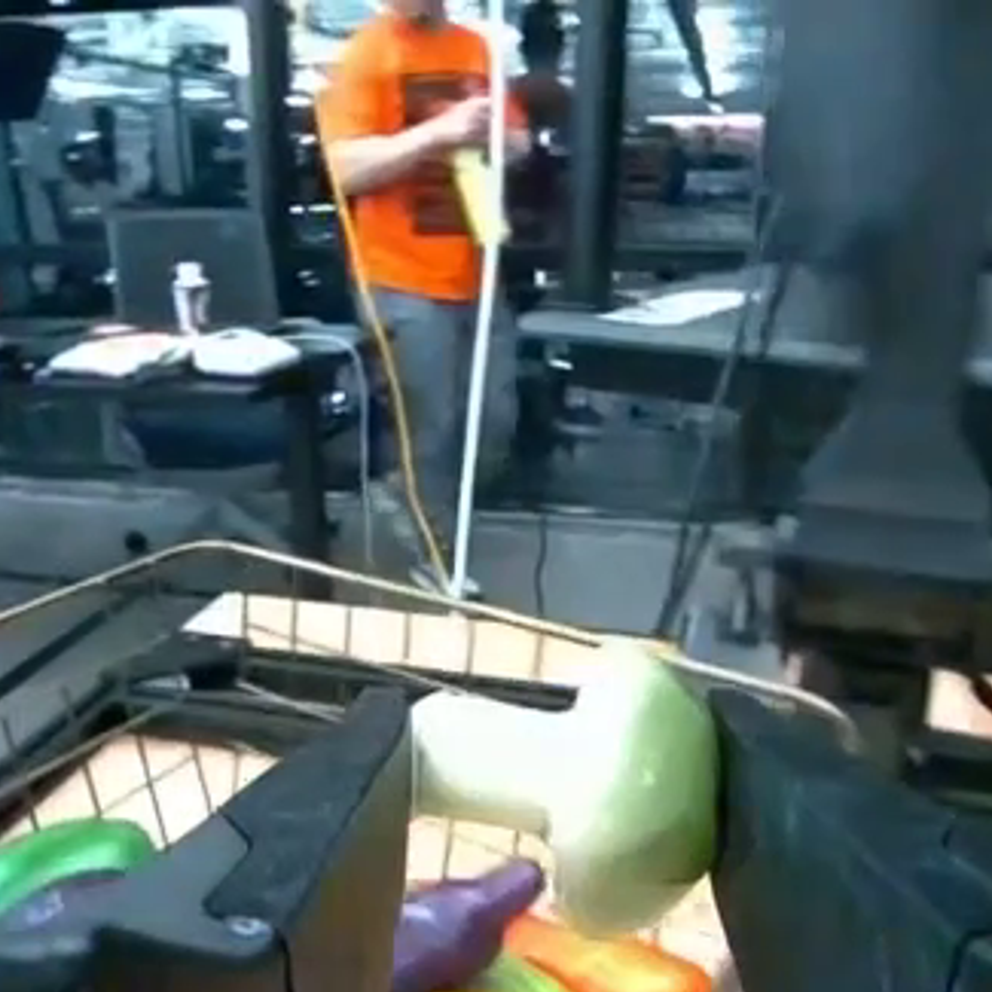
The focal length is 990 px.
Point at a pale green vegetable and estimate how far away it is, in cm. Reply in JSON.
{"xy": [596, 789], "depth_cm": 9.8}
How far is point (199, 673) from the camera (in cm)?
53.2
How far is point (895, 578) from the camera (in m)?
0.372
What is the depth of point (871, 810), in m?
0.075
